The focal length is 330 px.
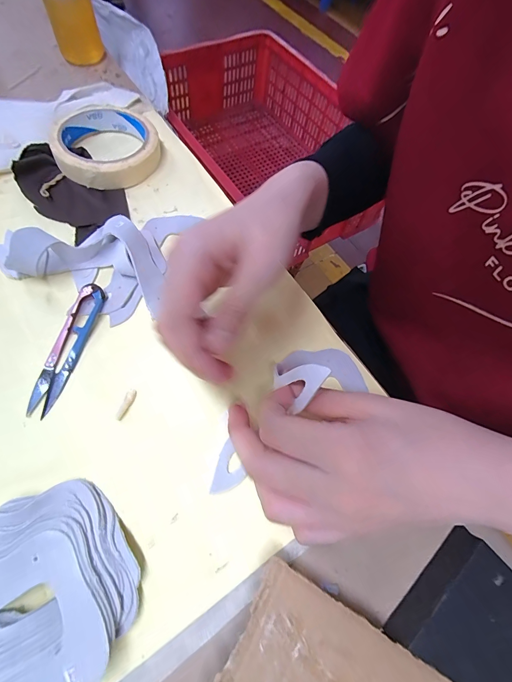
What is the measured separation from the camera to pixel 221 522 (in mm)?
211

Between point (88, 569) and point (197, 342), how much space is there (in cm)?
13.2

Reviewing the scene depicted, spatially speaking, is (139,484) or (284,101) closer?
(139,484)

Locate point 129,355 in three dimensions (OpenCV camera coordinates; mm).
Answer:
(-95, 10, 248)

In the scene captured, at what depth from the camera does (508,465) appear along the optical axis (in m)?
0.173

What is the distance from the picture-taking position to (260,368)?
0.256 metres

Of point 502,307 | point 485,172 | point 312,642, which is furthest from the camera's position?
point 502,307

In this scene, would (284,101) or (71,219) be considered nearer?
(71,219)

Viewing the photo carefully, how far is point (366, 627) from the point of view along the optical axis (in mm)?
178

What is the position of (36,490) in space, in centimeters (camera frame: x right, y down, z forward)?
(-13.7, 9.3, 20.7)

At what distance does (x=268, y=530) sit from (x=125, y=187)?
317mm

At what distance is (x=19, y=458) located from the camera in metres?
0.212

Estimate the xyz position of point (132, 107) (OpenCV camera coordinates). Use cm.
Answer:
(-13.8, -26.2, 36.0)

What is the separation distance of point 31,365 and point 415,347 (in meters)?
0.309

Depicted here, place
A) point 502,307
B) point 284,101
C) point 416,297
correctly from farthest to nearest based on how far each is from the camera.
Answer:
point 284,101 → point 416,297 → point 502,307

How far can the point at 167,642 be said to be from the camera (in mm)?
183

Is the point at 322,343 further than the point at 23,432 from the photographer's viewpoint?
Yes

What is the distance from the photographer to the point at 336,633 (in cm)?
17.5

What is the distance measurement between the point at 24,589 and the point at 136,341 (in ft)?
0.508

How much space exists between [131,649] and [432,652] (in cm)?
15.7

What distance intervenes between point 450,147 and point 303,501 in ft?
0.774

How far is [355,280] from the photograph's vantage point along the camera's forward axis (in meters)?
0.419

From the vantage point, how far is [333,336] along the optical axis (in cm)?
27.3
